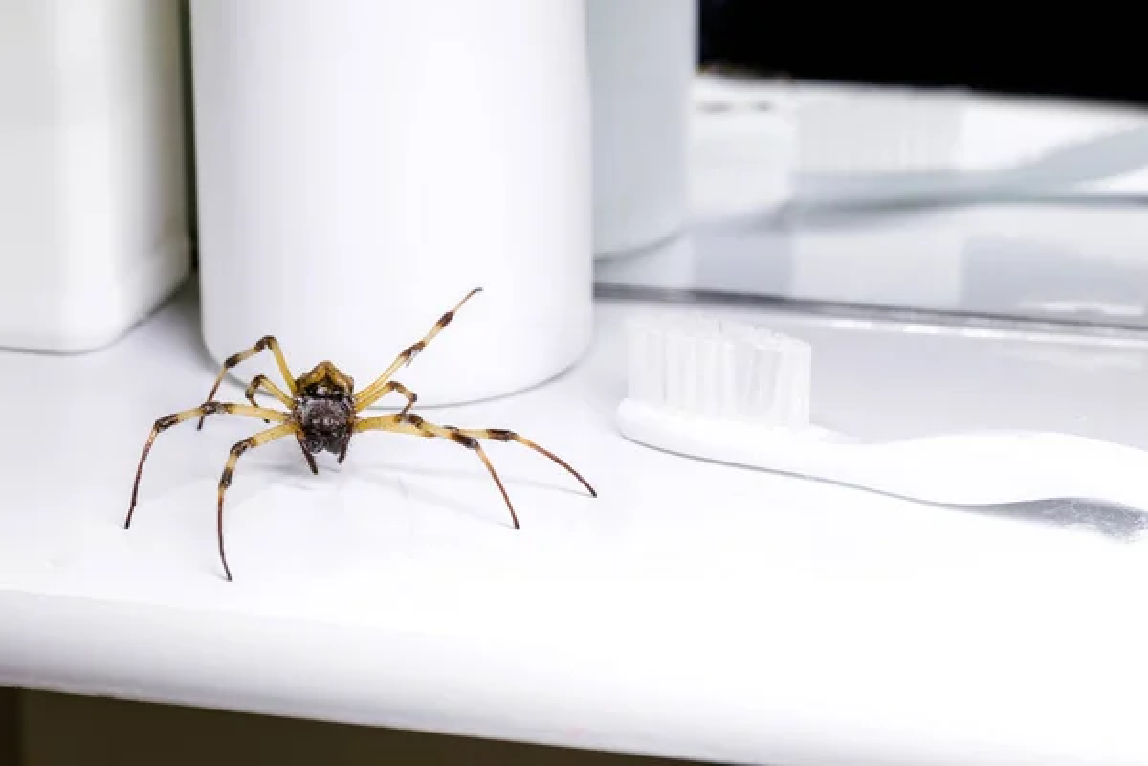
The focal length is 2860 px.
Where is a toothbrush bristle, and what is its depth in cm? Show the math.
Pixel: (720, 370)
Endpoints: (628, 349), (808, 387)
Apparent span = √((808 − 628)² + (387 − 349)²) = 184 px
Physical span ≈ 2.5 cm
Depth = focal length × physical span ÷ apparent span = 2860 × 2.5 ÷ 184 = 38.9 cm
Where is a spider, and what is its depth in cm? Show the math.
Pixel: (331, 418)
Endpoints: (155, 422), (573, 468)
Apparent span = √((573 − 155)² + (468 − 422)²) = 421 px
Physical span ≈ 5.5 cm
Depth = focal length × physical span ÷ apparent span = 2860 × 5.5 ÷ 421 = 37.4 cm
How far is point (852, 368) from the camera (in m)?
0.420
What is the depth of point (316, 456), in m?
0.386
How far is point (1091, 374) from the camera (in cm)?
41.9
